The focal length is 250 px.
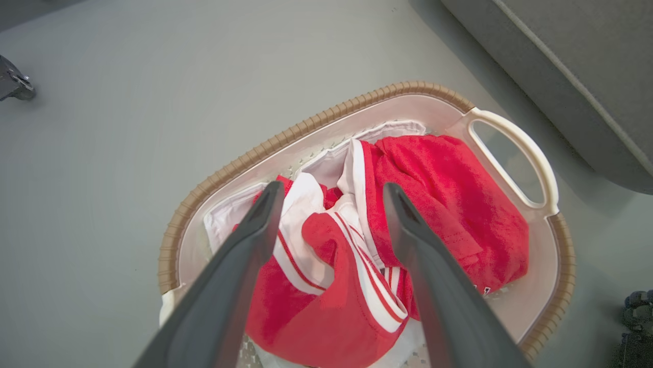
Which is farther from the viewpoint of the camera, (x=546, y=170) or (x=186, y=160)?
(x=186, y=160)

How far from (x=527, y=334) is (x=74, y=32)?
0.697 m

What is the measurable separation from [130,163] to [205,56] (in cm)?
19.7

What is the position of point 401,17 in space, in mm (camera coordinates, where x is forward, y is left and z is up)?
(457, -139, 296)

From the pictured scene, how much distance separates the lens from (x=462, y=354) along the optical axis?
5.4 centimetres

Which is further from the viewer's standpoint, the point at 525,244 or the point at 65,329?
the point at 65,329

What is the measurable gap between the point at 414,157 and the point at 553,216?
0.132 meters

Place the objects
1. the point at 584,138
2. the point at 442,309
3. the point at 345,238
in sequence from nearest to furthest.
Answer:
the point at 442,309
the point at 345,238
the point at 584,138

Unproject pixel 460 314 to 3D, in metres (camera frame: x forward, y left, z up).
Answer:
(0.060, -0.033, -0.034)

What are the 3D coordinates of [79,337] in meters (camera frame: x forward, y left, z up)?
(0.272, 0.292, -0.190)

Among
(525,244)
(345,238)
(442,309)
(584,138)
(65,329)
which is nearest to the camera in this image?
(442,309)

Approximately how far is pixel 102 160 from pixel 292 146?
0.301 m

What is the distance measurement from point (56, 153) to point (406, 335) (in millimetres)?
499

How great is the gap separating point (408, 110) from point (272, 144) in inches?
5.90

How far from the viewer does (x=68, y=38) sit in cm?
37.2

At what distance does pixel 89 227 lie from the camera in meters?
0.305

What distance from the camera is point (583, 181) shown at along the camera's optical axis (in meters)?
0.404

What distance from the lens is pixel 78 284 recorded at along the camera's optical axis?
287 millimetres

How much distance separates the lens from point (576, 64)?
1.009 ft

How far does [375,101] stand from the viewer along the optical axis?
0.768 ft

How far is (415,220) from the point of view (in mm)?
89

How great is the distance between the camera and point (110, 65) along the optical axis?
36.8cm

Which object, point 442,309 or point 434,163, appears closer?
point 442,309
